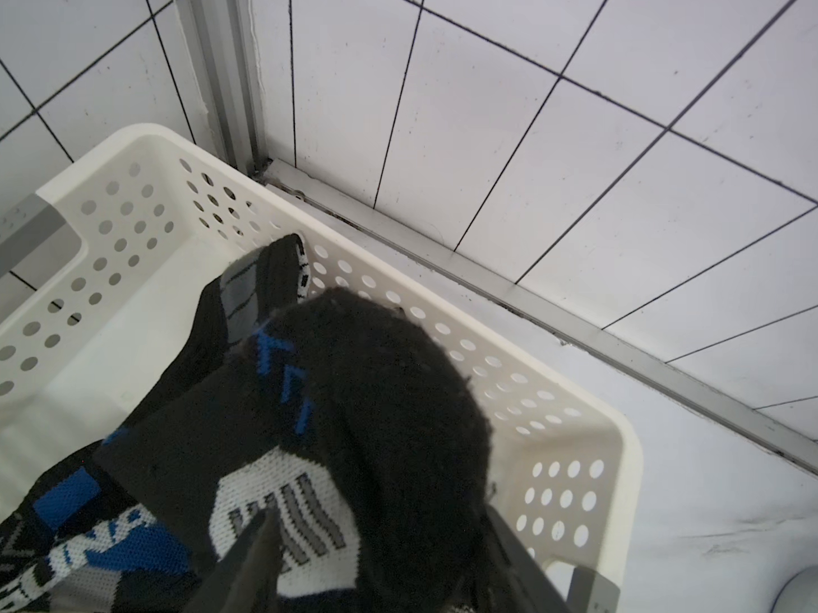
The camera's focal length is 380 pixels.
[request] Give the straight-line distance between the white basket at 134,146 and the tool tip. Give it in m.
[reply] 0.207 m
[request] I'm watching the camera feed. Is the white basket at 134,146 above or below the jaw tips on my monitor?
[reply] above
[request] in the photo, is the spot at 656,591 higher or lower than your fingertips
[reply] lower
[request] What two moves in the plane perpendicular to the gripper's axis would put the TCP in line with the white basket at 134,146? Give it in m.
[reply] 0.121 m left / 0.069 m up
